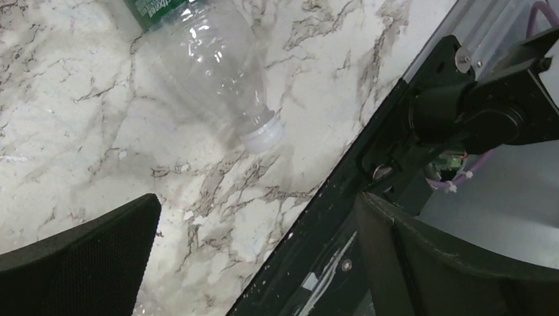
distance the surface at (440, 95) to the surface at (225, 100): 21.3 centimeters.
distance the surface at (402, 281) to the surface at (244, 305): 23.1 centimeters.
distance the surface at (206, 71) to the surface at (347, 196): 18.9 centimeters.
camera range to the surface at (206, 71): 23.5 centimeters.
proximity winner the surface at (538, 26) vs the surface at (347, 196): The surface at (347, 196).
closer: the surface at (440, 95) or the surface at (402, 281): The surface at (402, 281).
